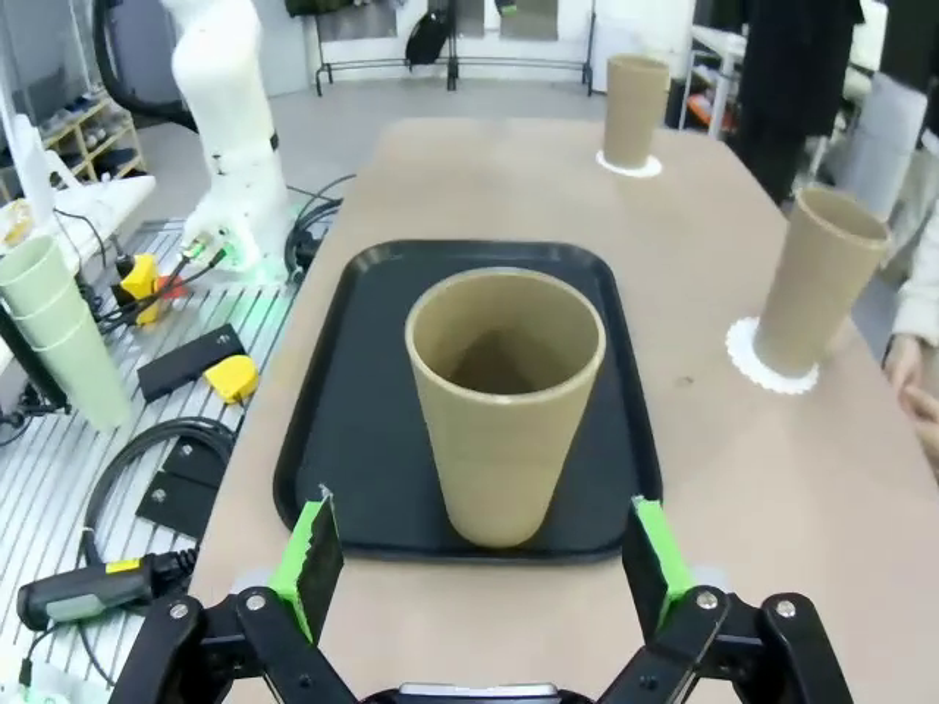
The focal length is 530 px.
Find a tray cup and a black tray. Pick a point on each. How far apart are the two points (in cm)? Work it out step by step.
Tray cup: at (506, 343), depth ~ 28.4 cm
Black tray: at (357, 436), depth ~ 38.4 cm
Offset in the image plane ~ 12.2 cm
Depth offset = 38.4 - 28.4 = 10.0 cm
Straight-line distance = sqrt(offset in the image plane**2 + depth offset**2) = sqrt(12.2**2 + 10.0**2) = 15.8 cm
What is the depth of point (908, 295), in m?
0.50
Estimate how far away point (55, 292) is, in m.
0.42
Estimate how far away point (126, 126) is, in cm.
258.1
